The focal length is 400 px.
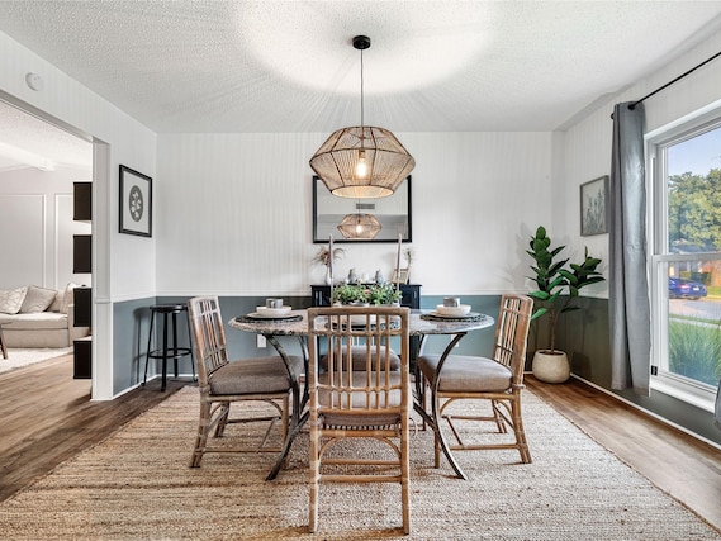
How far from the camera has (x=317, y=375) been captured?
1.70 m

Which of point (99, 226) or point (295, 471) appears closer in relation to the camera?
point (295, 471)

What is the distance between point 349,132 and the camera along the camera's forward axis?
2252 mm

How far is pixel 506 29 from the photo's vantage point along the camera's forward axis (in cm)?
227

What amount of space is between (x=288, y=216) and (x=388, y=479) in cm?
288

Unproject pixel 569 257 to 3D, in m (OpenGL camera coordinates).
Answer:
(2.00, 0.12, -3.82)

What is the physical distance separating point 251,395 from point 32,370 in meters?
3.61

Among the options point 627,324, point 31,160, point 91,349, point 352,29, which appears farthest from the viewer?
point 31,160

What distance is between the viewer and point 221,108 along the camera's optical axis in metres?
3.41

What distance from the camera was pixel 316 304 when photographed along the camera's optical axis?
12.4 ft

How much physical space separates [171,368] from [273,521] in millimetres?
2797

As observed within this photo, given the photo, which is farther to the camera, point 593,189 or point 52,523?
point 593,189

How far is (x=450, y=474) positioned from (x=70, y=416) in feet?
8.80

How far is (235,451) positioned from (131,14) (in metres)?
2.39

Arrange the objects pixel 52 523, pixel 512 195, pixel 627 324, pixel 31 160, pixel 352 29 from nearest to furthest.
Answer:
1. pixel 52 523
2. pixel 352 29
3. pixel 627 324
4. pixel 512 195
5. pixel 31 160

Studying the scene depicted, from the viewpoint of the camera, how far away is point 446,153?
405cm

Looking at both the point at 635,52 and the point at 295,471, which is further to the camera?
the point at 635,52

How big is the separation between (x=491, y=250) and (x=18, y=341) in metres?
6.04

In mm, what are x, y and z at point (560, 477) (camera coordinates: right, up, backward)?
(991, -1022, -1980)

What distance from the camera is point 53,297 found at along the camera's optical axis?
5.76 metres

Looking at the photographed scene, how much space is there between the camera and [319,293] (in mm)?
3766

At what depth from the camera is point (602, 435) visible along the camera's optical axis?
2.50 meters

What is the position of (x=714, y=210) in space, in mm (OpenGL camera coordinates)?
(2157, 363, -2436)
